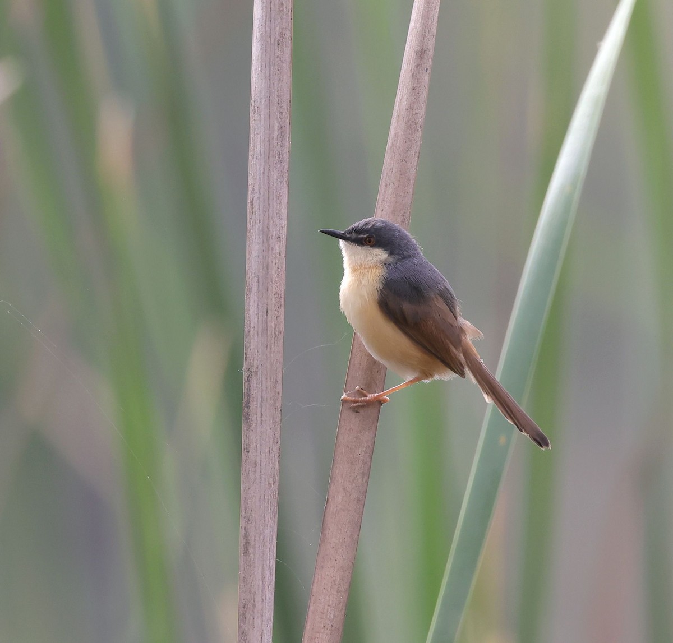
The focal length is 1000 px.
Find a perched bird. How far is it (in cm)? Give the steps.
Position in the image: (413, 318)
Edges: (327, 229), (542, 447)
Apparent size = √((542 − 327)² + (447 − 229)²) = 306 px
True size ≈ 11.3 cm
Depth = focal length × true size / apparent size = 1000 × 11.3 / 306 = 36.9 cm
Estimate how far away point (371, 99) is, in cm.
33.1
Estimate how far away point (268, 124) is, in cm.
30.0
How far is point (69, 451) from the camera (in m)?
0.37
